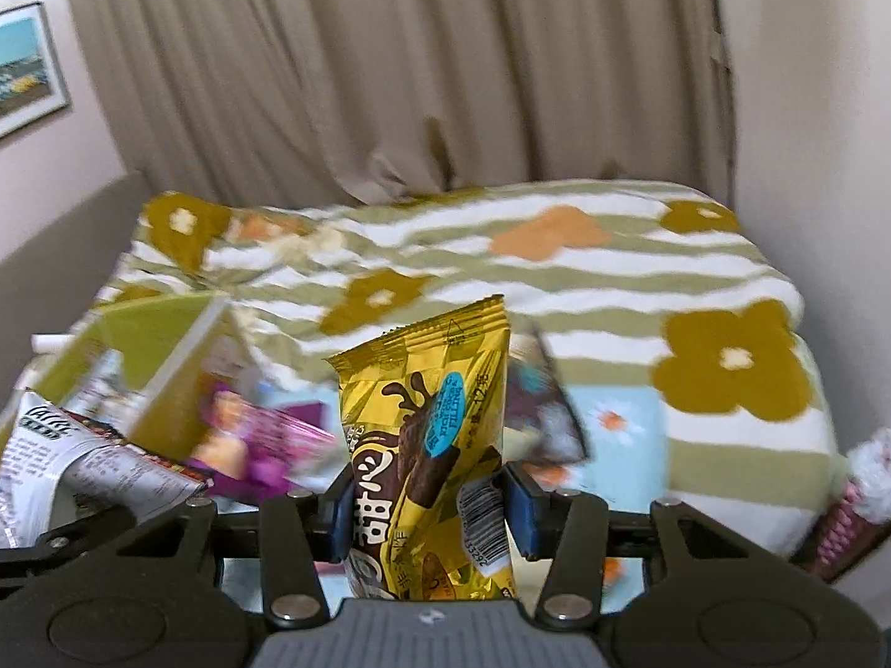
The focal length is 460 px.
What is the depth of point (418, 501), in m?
0.107
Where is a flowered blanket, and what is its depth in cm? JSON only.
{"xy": [665, 321], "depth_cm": 68.7}
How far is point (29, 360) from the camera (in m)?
1.006
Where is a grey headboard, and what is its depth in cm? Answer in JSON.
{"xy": [48, 282], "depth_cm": 107.6}
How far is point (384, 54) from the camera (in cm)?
110.7
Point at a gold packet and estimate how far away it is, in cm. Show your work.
Location: (421, 392)
Endpoints: (350, 451), (499, 447)
Size in pixels = √((499 - 350)² + (451 - 447)²) = 149 px
Physical size ≈ 4.0 cm
Depth = focal length · physical size / size in pixels = 460 · 4.0 / 149 = 12.3 cm
